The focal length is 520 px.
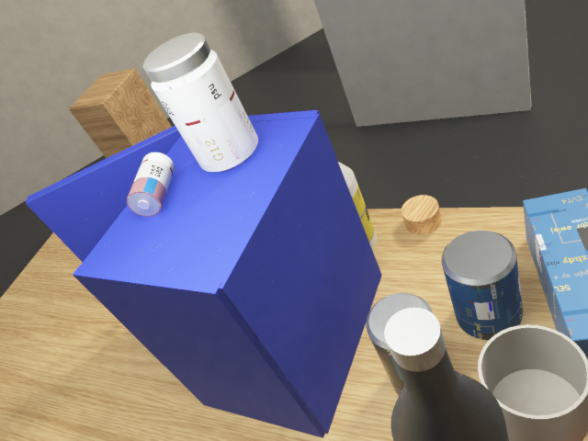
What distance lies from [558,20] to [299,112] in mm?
2103

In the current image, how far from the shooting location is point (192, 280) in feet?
1.386

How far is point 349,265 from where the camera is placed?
0.612 metres

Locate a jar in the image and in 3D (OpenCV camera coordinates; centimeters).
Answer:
(201, 102), at (-8.2, -10.5, 46.2)

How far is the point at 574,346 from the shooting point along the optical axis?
18.29 inches

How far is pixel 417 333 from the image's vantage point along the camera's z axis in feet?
0.917

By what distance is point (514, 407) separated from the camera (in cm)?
52.3

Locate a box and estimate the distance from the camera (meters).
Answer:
(561,258), 0.545 meters

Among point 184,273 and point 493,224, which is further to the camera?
point 493,224

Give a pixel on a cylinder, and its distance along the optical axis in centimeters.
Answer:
[422,215], 71.6 centimeters

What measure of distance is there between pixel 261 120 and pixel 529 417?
0.381 metres

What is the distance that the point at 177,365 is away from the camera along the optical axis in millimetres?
576

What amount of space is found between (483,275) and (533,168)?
1.293 m

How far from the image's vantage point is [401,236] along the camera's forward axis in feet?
2.432

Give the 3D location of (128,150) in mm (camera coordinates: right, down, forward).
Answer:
(-200, -85, 630)

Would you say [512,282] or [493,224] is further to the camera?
[493,224]

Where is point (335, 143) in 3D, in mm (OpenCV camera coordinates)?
(171, -314, 2135)

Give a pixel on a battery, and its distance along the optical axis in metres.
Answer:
(151, 185), 0.497 metres

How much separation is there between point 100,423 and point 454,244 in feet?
1.695

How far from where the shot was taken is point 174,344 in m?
0.529

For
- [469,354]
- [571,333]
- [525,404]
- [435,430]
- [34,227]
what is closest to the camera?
[435,430]
